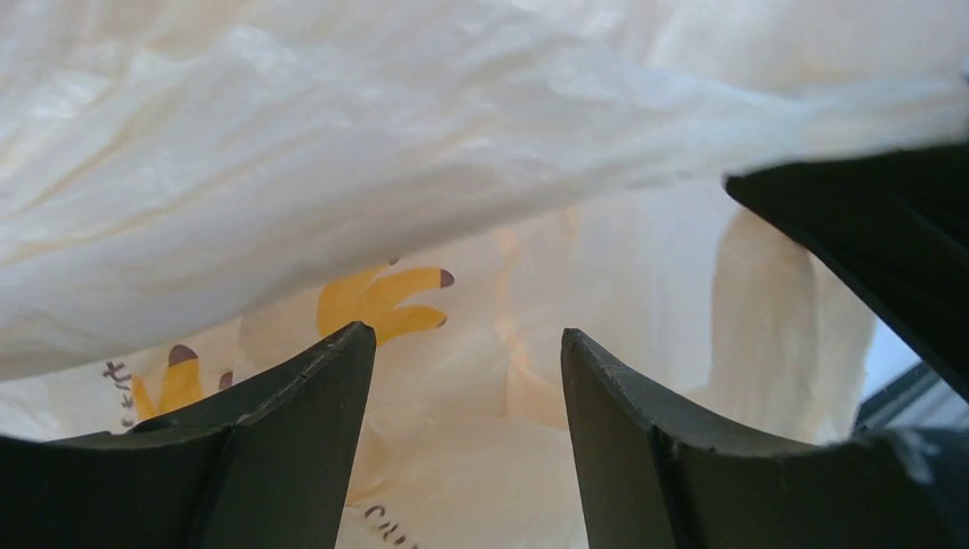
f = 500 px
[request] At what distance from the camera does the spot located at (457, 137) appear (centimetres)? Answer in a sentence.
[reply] The range from the camera to the spot located at (457, 137) is 26.0 cm.
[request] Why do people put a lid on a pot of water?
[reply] A lid traps heat, so the water boils faster.
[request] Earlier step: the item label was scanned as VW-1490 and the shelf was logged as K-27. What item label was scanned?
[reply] The scanned item label was VW-1490.
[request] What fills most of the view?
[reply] Pale, creased, thin sheet-like material fills most of the view.
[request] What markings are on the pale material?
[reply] It has yellow shapes with dark tips and some dark lettering.
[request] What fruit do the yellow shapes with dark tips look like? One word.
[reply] Bananas
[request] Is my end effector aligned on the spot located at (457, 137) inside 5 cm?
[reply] yes
